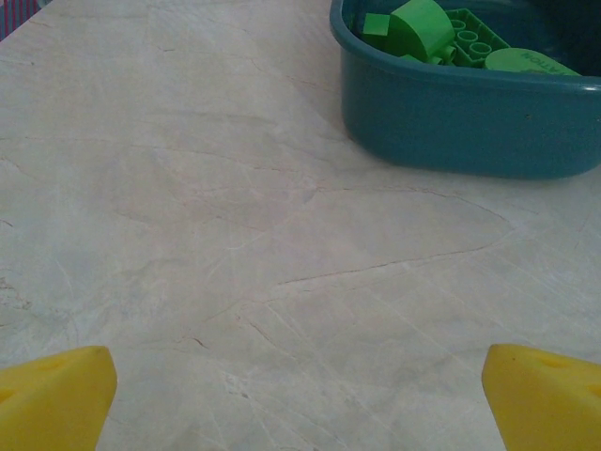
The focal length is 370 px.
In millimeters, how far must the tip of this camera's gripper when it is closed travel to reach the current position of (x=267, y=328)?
59

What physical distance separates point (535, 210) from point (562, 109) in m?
0.06

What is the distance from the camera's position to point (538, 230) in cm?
17.9

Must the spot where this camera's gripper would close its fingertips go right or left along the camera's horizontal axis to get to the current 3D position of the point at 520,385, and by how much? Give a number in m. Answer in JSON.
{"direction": "right", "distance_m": 0.048}

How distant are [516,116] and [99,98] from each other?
0.796 ft

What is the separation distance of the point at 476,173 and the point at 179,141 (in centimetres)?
16.6

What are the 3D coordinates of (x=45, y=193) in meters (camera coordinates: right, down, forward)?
(-0.132, -0.018, 0.193)

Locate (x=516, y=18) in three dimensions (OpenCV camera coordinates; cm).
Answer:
(18.1, -17.1, 29.9)

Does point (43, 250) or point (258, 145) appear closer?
point (43, 250)

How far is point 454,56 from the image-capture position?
8.82 inches

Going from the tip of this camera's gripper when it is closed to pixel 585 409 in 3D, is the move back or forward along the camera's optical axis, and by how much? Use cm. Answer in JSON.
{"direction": "back", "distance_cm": 3.0}

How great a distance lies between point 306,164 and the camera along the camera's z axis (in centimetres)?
20.5

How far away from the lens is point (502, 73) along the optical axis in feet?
0.47

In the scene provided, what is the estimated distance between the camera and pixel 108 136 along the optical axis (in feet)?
0.72

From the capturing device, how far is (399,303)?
15.7cm

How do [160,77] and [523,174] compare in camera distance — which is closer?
[523,174]

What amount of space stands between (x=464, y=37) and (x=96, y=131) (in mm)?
240

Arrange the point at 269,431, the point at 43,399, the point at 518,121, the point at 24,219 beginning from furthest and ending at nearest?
the point at 24,219 > the point at 518,121 > the point at 269,431 > the point at 43,399

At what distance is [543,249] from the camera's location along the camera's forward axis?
173 mm

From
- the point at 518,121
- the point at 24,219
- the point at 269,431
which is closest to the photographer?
the point at 269,431

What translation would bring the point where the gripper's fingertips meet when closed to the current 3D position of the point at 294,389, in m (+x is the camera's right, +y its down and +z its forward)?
(-0.001, 0.025, 0.043)

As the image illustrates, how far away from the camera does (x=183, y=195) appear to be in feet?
0.63

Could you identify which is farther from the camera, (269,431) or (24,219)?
(24,219)

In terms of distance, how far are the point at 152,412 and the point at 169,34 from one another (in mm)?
276

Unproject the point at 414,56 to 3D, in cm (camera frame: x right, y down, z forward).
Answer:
(6.9, -9.8, 21.2)

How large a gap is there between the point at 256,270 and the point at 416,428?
0.09 metres

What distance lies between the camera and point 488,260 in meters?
0.17
